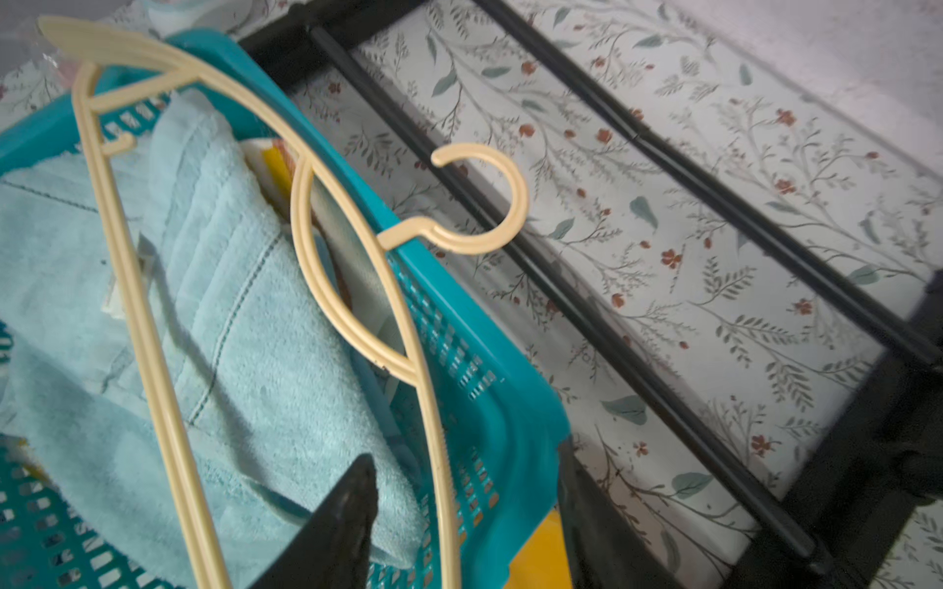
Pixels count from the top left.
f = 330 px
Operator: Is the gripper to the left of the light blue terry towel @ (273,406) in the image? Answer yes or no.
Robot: no
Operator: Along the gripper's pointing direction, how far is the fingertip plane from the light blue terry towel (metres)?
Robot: ~0.050 metres
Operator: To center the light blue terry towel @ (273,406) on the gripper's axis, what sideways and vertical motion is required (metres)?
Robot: left by 0.091 metres, down by 0.025 metres
